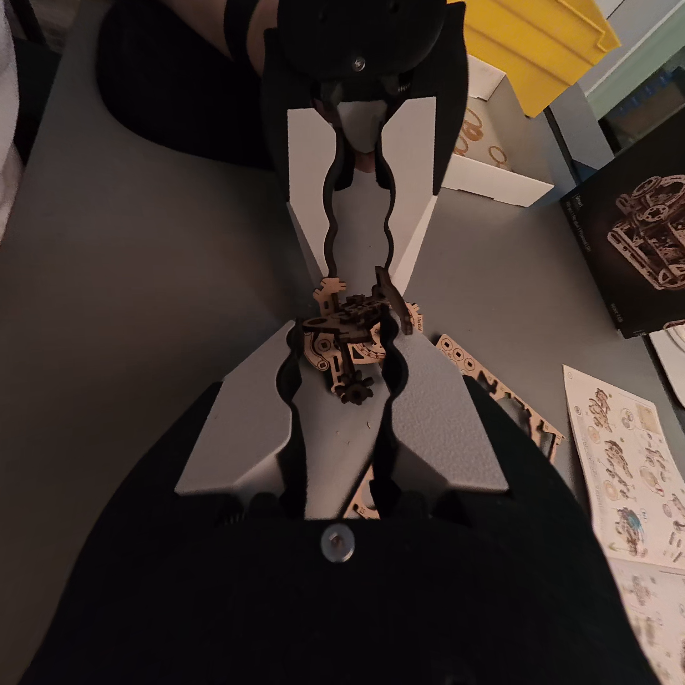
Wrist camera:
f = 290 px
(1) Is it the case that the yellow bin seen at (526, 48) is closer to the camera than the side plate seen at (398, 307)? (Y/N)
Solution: N.
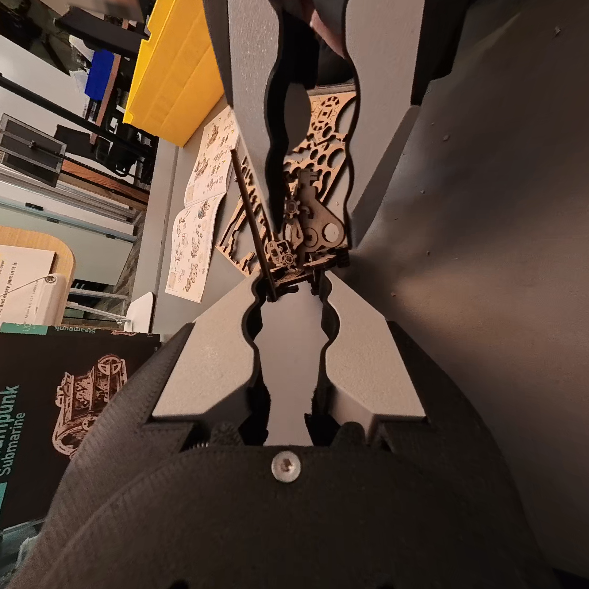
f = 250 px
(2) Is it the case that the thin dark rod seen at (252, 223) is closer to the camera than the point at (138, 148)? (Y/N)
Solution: Y.
